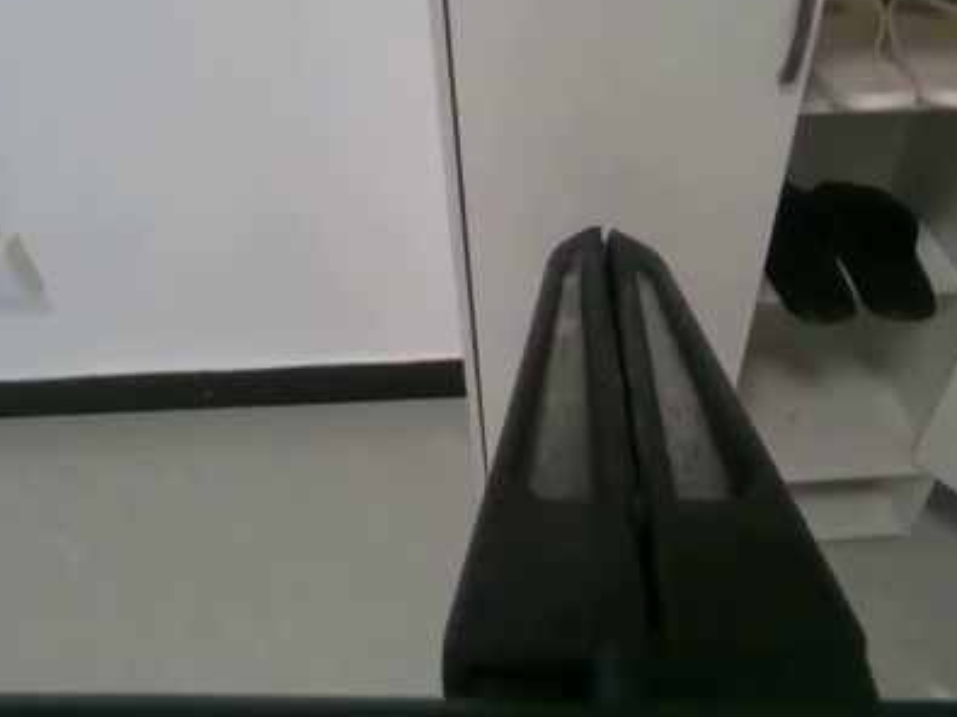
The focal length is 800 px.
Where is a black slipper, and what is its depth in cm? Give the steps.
Pixel: (878, 224)
Opposite edges: (843, 266), (919, 228)
Apparent size = √((919 − 843)² + (266 − 228)²) = 85 px
Physical size ≈ 7.4 cm
Distance from the camera = focal length × physical size ÷ apparent size = 800 × 7.4 ÷ 85 = 69.6 cm
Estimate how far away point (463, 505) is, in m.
0.842
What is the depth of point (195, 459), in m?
0.886
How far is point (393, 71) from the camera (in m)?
0.687
